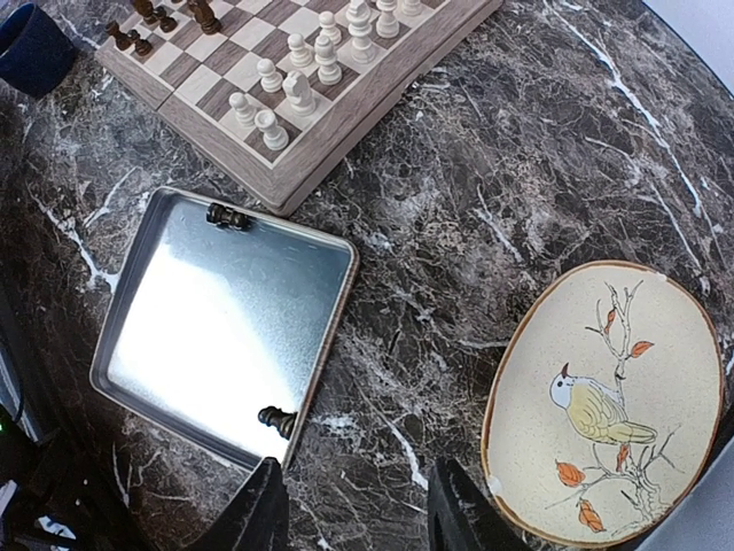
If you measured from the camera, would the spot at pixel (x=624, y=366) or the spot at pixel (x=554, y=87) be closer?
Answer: the spot at pixel (x=624, y=366)
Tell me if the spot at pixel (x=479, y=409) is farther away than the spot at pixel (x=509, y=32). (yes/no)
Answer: no
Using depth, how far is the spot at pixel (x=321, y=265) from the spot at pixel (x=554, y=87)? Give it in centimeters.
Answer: 23.8 cm
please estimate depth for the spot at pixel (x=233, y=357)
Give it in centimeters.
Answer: 25.9 cm
